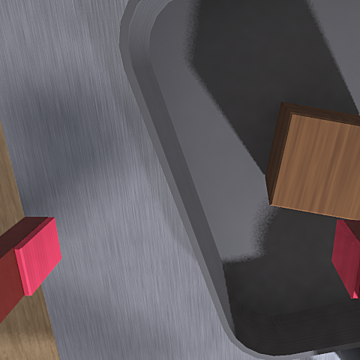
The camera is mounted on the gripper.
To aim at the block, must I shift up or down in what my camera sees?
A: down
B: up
B: up

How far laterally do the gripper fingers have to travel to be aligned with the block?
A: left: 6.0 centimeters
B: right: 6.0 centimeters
B: right: 6.0 centimeters

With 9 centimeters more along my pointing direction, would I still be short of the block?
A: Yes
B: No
B: No

